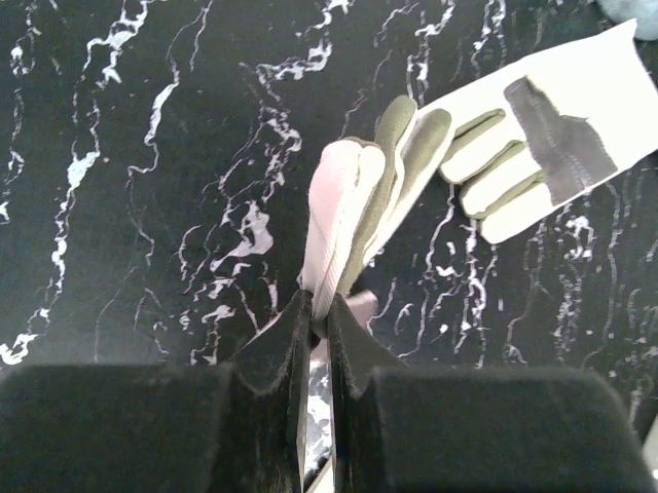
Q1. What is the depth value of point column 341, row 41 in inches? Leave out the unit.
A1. 13

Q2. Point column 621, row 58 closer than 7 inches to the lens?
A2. No

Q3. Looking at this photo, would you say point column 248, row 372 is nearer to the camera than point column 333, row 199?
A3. Yes

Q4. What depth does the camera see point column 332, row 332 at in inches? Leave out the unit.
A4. 4

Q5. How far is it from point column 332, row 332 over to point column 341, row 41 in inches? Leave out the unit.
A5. 11

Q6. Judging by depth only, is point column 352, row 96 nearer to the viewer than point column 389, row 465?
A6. No

